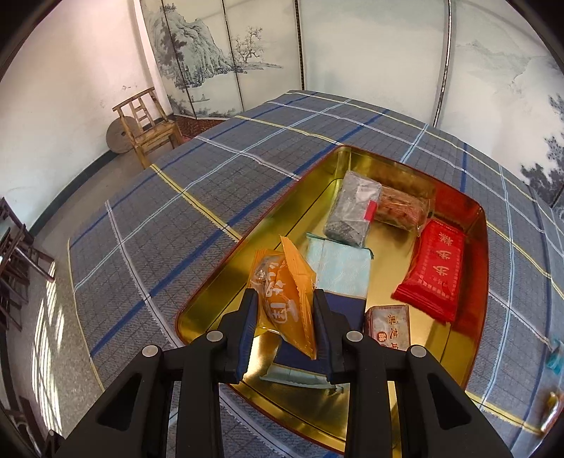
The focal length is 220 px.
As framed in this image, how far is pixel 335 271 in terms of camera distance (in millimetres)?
163

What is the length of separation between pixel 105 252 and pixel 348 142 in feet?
1.302

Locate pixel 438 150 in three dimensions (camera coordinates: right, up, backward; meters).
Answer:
(0.290, 0.165, -0.305)

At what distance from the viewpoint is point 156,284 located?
0.186m

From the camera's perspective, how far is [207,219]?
23.3 centimetres

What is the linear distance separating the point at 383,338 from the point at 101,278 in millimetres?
297

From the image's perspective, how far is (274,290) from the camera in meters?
0.108

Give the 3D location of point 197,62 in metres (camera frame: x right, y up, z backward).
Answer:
(-0.523, 1.079, -0.925)

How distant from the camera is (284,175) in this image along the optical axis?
26.9 cm

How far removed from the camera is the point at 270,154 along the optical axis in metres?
0.305

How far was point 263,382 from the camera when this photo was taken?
0.130 metres

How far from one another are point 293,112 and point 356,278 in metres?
0.399

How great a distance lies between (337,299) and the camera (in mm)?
149

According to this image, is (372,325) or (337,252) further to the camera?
(337,252)

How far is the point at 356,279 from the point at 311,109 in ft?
1.365

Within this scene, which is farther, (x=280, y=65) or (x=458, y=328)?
(x=280, y=65)

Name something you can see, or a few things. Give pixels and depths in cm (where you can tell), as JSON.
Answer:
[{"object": "tin", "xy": [404, 169], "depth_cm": 19.3}, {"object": "clear-wrapped reddish snack", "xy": [401, 208]}, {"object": "small brown packet", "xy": [387, 323], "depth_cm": 12.5}, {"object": "snack packet", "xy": [282, 299], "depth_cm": 10.4}, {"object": "wooden chair", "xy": [148, 122], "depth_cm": 146.9}, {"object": "pale blue-and-navy packet", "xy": [340, 264], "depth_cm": 16.7}]

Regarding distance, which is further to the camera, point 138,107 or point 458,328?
point 138,107
